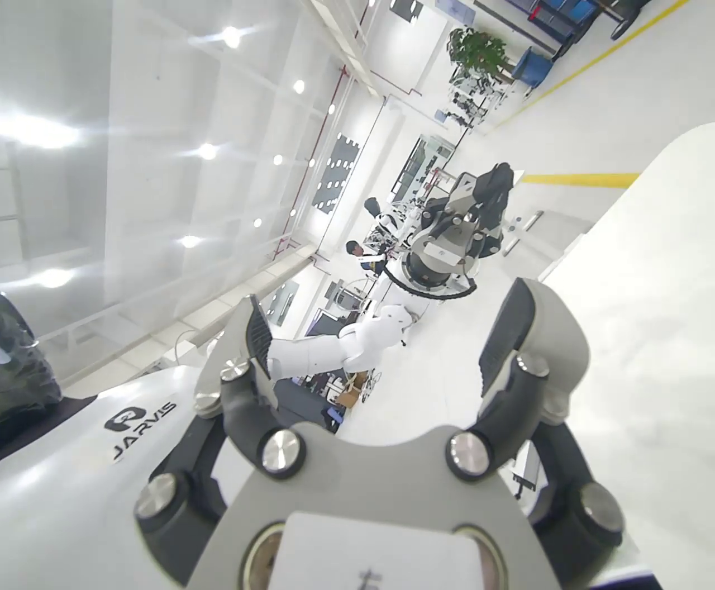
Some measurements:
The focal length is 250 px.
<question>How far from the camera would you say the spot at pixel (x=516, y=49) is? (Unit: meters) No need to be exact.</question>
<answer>4.04 m.</answer>
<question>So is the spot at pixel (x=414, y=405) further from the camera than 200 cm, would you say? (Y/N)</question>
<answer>Y.</answer>
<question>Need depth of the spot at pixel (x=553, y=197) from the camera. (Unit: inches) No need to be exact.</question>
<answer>81 in.</answer>
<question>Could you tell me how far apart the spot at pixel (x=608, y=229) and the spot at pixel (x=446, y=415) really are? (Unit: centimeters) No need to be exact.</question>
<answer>183 cm.</answer>
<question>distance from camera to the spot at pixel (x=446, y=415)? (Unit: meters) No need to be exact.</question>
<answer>1.95 m.</answer>
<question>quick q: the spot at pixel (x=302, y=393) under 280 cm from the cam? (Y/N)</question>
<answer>N.</answer>
